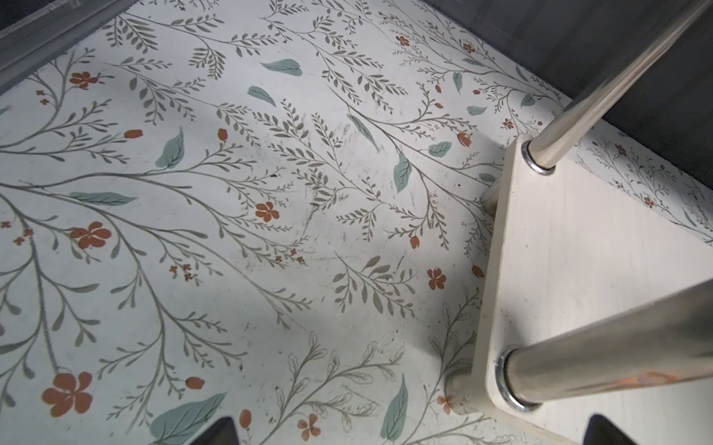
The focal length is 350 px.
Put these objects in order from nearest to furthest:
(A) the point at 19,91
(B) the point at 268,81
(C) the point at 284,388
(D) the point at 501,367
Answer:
(D) the point at 501,367
(C) the point at 284,388
(A) the point at 19,91
(B) the point at 268,81

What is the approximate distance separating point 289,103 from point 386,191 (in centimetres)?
10.2

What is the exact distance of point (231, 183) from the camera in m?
0.250

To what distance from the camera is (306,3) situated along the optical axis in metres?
0.362

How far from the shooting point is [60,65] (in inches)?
10.23

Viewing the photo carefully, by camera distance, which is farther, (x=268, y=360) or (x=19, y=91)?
(x=19, y=91)

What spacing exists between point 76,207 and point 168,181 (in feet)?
0.148

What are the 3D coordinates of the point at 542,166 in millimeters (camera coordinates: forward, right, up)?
(244, 140, 39)

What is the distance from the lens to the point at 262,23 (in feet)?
1.086

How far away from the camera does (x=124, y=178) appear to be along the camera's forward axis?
23.4 cm

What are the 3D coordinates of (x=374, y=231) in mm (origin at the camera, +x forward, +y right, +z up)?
(261, 16, -6)

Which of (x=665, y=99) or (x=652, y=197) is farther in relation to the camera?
(x=665, y=99)

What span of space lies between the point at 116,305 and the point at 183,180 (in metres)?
0.078

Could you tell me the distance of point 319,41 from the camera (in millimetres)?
342

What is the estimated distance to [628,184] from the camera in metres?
0.386

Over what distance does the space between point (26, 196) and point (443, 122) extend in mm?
298

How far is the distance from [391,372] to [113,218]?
18.2 cm

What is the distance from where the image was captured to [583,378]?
0.123 metres

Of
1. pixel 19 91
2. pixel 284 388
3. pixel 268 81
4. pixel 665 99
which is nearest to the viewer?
pixel 284 388

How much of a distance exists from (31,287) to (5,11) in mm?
236

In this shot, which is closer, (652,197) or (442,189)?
(442,189)

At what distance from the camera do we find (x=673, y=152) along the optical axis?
18.32 inches

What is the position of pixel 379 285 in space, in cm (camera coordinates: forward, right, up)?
(24.2, 1.8, -4.2)
